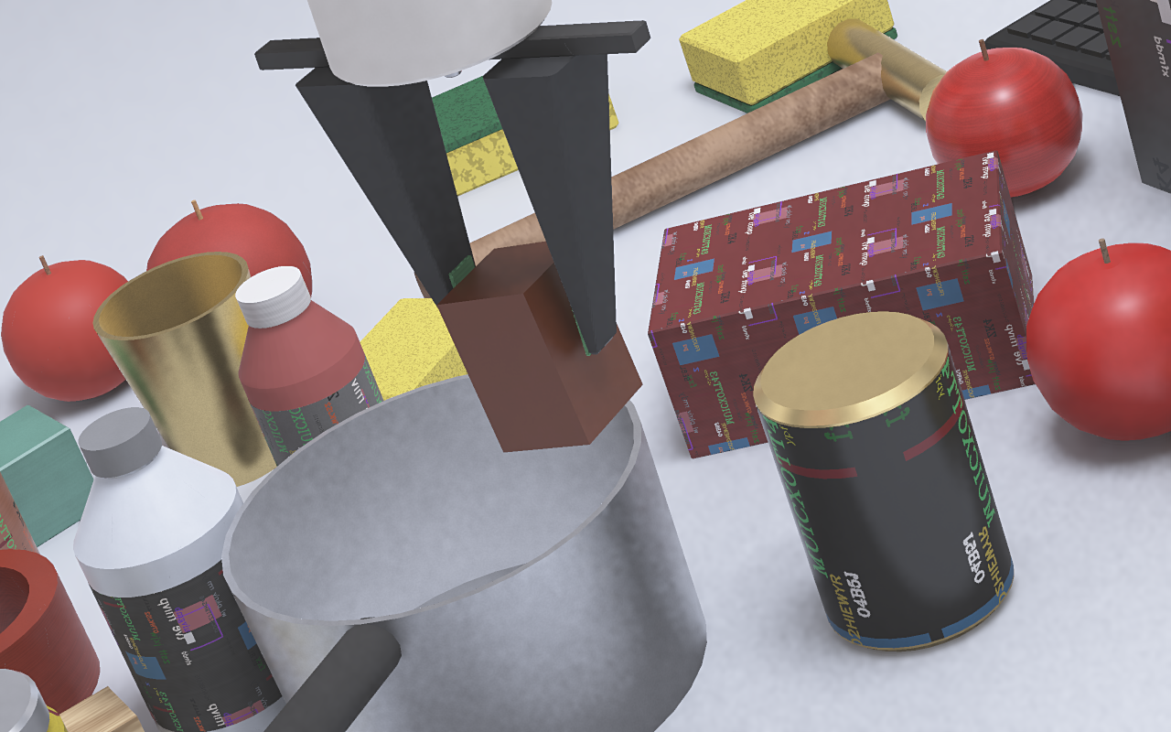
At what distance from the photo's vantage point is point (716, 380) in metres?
1.266

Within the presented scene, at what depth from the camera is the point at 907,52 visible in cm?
151.6

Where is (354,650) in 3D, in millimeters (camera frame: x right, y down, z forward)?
(-82, 101, 1054)

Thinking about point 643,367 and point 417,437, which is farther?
point 643,367

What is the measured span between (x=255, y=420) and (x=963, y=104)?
35.9 centimetres

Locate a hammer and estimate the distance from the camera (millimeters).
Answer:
(761, 129), 1506 millimeters

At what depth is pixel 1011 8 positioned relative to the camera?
1586mm

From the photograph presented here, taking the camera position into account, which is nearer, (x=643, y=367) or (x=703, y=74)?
(x=643, y=367)

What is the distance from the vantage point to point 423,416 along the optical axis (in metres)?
1.217

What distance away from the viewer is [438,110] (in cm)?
162.8

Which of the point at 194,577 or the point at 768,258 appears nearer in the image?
the point at 194,577

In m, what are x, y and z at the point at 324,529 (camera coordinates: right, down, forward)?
(-0.106, 0.067, 1.212)

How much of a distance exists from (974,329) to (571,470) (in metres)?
0.180

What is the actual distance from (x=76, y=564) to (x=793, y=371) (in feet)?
1.417

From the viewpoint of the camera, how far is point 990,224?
124.4cm

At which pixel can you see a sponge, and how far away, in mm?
(771, 47), 1561 mm

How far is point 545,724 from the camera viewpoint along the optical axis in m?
1.097

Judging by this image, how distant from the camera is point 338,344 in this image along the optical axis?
4.237 ft

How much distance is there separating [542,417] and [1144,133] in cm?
56.6
